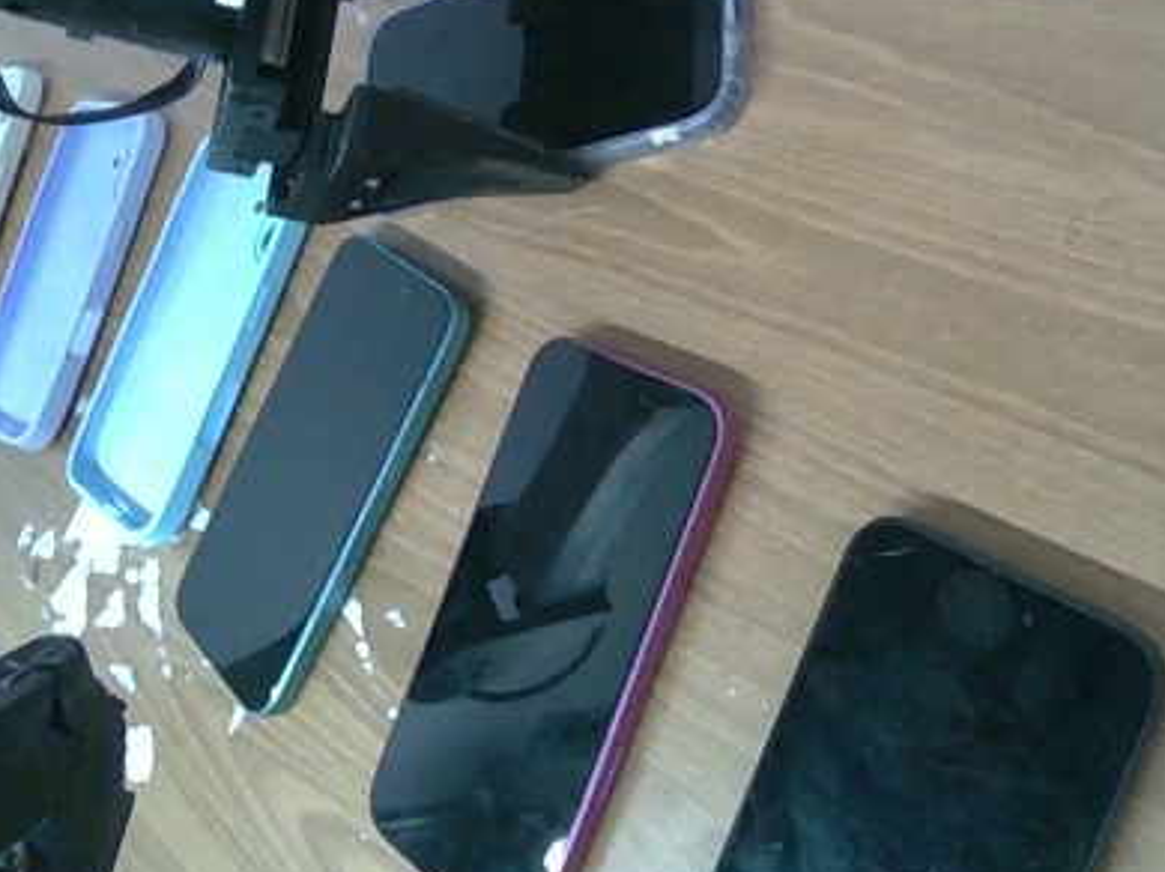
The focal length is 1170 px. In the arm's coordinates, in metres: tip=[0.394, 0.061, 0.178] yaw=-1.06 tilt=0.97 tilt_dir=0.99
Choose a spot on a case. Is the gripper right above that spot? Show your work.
Case: at (168, 389)
Where the gripper would land: (1143, 719)
Gap right in the picture ≈ -0.335 m
Gap up in the picture ≈ 0.121 m
Picture right, in the arm's axes = (cos(yaw), sin(yaw)) = (cos(-1.06), sin(-1.06)) = (0.489, -0.872)
Picture up, in the arm's axes = (-sin(yaw), cos(yaw)) = (0.872, 0.489)
Move = gap right * picture right + gap up * picture up = -0.335 * (0.489, -0.872) + 0.121 * (0.872, 0.489) = (-0.058, 0.351) m
Target = tip + move = (0.394, 0.061) + (-0.058, 0.351) = (0.336, 0.412) m
Length of the move = sqrt((-0.058)^2 + 0.351^2) = 0.356 m
Lined up (within 0.02 m)? 0.356 >= 0.02, so no
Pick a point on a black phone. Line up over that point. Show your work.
Black phone: at (342, 425)
Where the gripper would land: (1143, 719)
Gap right in the picture ≈ -0.230 m
Gap up in the picture ≈ 0.090 m
Picture right, in the arm's axes = (cos(yaw), sin(yaw)) = (cos(-1.06), sin(-1.06)) = (0.489, -0.872)
Picture up, in the arm's axes = (-sin(yaw), cos(yaw)) = (0.872, 0.489)
Move = gap right * picture right + gap up * picture up = -0.230 * (0.489, -0.872) + 0.090 * (0.872, 0.489) = (-0.034, 0.245) m
Target = tip + move = (0.394, 0.061) + (-0.034, 0.245) = (0.360, 0.306) m
Length of the move = sqrt((-0.034)^2 + 0.245^2) = 0.247 m
Lined up before the move (within 0.02 m)? 0.247 >= 0.02, so no
